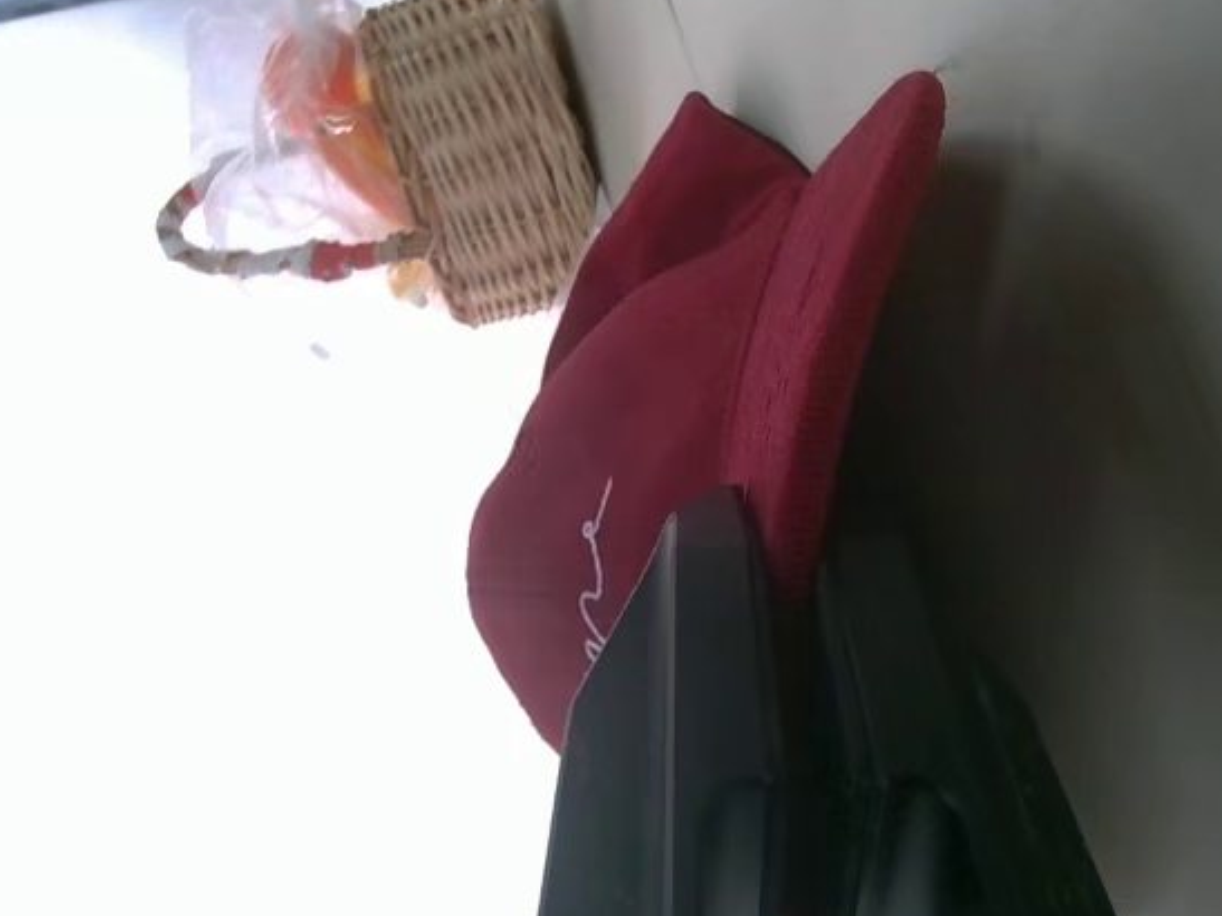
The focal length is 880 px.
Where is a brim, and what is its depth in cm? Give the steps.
Location: (854, 215)
Edges: (759, 531), (890, 90)
Size in pixels = √((890 - 759)² + (531 - 90)²) = 460 px
Physical size ≈ 4.5 cm
Distance = focal length × physical size / size in pixels = 880 × 4.5 / 460 = 8.6 cm
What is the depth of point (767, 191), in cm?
18.3
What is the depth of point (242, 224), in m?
0.505
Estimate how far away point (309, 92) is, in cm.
48.3
